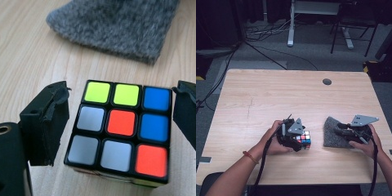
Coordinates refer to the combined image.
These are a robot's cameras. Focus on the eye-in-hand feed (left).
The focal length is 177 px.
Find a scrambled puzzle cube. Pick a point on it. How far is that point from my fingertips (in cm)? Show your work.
Where the fingertips would meet: at (126, 108), depth: about 11.2 cm
Scrambled puzzle cube: at (121, 132), depth: about 10.4 cm
Forward = object depth - fingertip depth = 10.4 - 11.2 = -0.8 cm
Right of the fingertips: about -0.4 cm
Down from the fingertips: about 1.3 cm
Distance = sqrt(forward^2 + right^2 + down^2) = sqrt((-0.8)^2 + (-0.4)^2 + 1.3^2) = 1.6 cm
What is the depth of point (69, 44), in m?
0.22
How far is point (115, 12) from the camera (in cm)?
19.2
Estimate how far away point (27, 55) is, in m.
0.22
